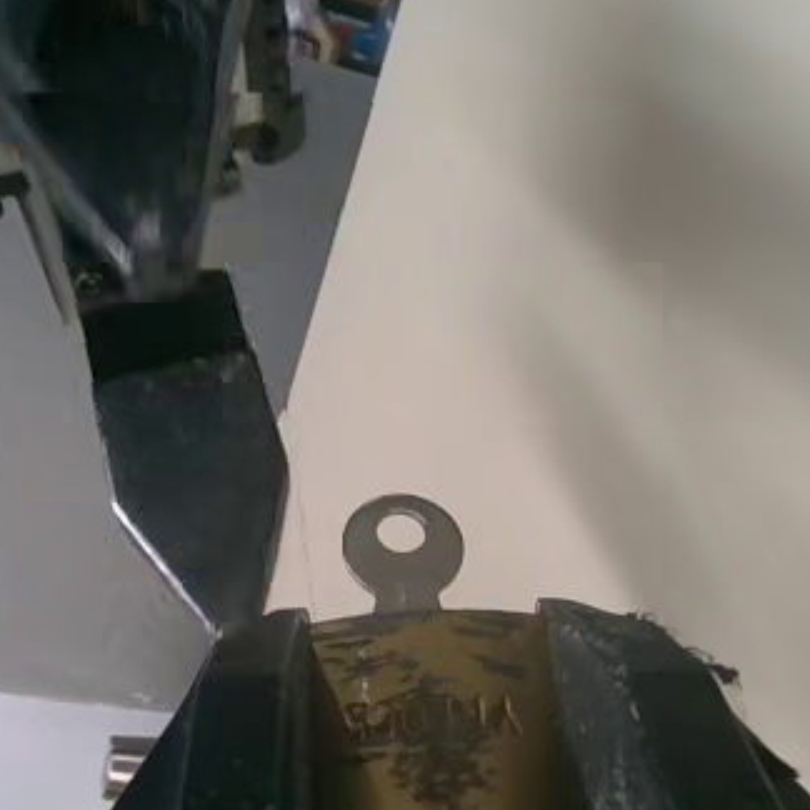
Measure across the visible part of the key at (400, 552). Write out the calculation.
True span ≈ 1.6 cm
Edges: (343, 552), (463, 552)
Span in pixels = 463 − 343 = 120 px
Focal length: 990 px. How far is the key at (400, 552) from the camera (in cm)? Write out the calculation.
Depth = focal length × true span / span in pixels = 990 × 1.6 / 120 = 13.2 cm
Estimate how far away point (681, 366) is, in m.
0.220
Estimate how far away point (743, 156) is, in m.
0.209
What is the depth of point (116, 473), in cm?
14.1
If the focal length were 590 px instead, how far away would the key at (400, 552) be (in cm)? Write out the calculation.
Depth = focal length × true span / span in pixels = 590 × 1.6 / 120 = 7.9 cm
